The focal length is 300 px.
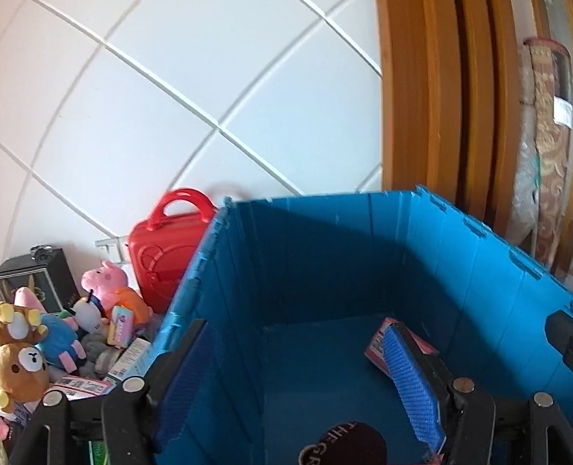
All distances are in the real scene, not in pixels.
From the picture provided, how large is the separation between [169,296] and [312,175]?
48.8 cm

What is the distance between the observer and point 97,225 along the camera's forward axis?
28.90 inches

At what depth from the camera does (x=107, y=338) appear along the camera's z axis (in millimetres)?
521

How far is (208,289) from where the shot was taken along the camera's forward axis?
31.2cm

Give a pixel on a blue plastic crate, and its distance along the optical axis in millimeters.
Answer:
(336,268), 616 millimeters

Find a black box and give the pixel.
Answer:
[35, 273]

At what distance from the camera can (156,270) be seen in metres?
0.643

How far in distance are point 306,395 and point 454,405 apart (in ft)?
1.517

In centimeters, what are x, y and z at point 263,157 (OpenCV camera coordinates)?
(-6.0, -19.7, 76.7)

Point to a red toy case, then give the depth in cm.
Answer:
(165, 239), 63.1 cm

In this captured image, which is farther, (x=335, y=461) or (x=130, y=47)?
(x=130, y=47)

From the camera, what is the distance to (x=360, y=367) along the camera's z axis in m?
0.514

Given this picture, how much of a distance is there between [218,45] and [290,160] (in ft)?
1.207

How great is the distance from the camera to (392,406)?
41.8 centimetres

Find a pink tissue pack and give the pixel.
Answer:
(377, 344)

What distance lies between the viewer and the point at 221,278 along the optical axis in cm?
37.6

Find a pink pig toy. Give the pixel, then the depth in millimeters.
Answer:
(106, 281), 598 millimeters

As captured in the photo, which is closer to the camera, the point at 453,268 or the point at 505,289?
the point at 505,289

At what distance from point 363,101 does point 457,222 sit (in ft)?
1.598

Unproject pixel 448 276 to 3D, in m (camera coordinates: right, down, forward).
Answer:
(0.267, 0.071, 0.441)

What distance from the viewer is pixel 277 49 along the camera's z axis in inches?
26.20

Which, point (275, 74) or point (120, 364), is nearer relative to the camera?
point (120, 364)
